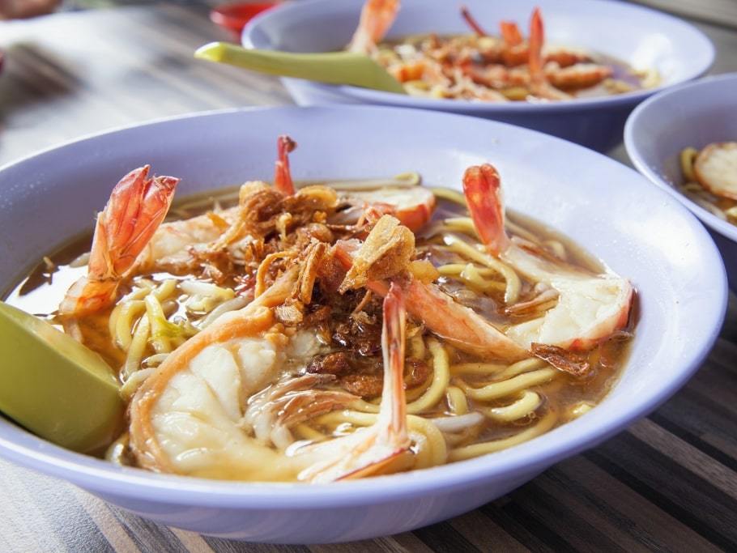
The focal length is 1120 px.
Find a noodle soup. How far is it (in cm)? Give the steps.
Location: (336, 335)
Endpoints: (7, 300), (629, 335)
Apparent size = sqrt((629 - 7)^2 + (335 - 300)^2) = 623 px
Actual size ≈ 17.9 cm
Distance from the camera = focal length * actual size / apparent size = 1120 * 17.9 / 623 = 32.2 cm
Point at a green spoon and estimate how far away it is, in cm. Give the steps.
Location: (306, 65)
Endpoints: (197, 50), (401, 83)
Apparent size = sqrt((401 - 197)^2 + (83 - 50)^2) = 207 px
Actual size ≈ 8.2 cm
Distance from the camera = focal length * actual size / apparent size = 1120 * 8.2 / 207 = 44.4 cm
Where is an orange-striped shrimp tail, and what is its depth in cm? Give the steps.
Location: (394, 360)
Endpoints: (393, 284), (394, 436)
Apparent size = sqrt((394 - 393)^2 + (436 - 284)^2) = 152 px
Actual size ≈ 3.7 cm
Distance from the camera = focal length * actual size / apparent size = 1120 * 3.7 / 152 = 27.3 cm
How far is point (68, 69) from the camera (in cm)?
60.7
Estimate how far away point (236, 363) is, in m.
0.306
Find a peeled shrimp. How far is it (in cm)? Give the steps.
Location: (240, 422)
Endpoints: (130, 407), (404, 397)
Apparent size = sqrt((404 - 130)^2 + (407 - 397)^2) = 274 px
Actual size ≈ 7.1 cm
Distance from the camera = focal length * actual size / apparent size = 1120 * 7.1 / 274 = 29.0 cm
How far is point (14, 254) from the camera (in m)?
0.354
